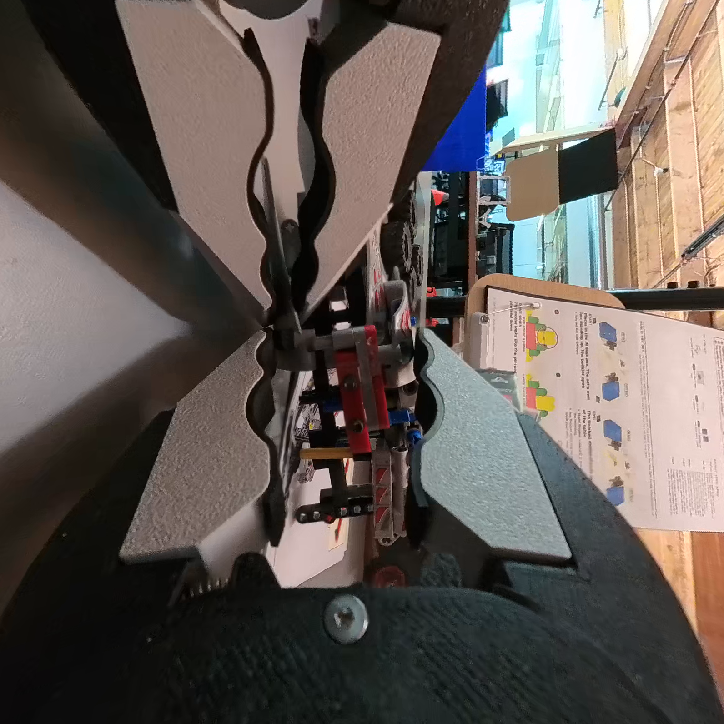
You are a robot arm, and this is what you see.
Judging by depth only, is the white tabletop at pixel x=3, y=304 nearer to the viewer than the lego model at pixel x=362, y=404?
Yes.
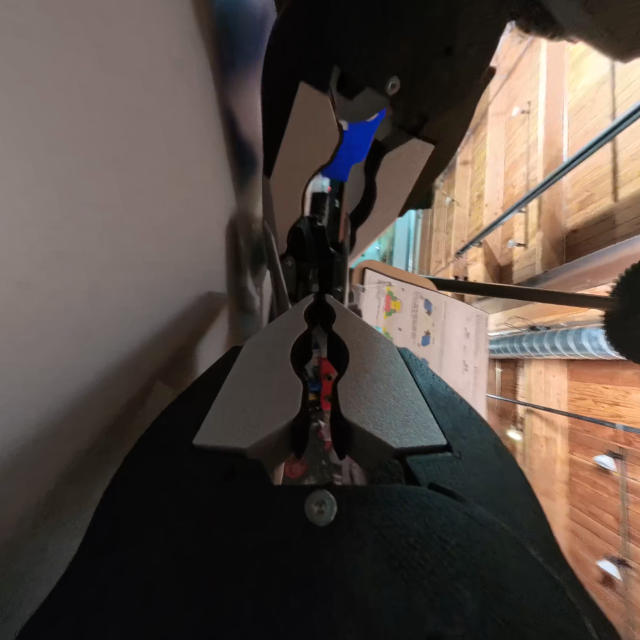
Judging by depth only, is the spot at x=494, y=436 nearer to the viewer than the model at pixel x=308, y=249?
Yes.
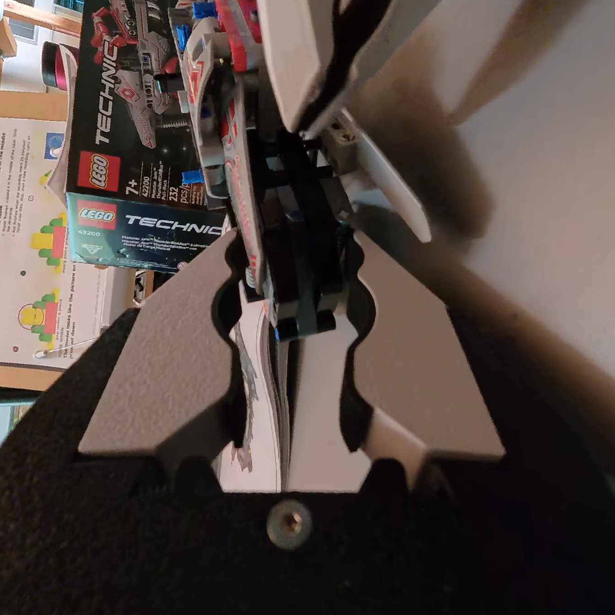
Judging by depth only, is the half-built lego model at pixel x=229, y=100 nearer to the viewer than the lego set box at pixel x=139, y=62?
Yes.
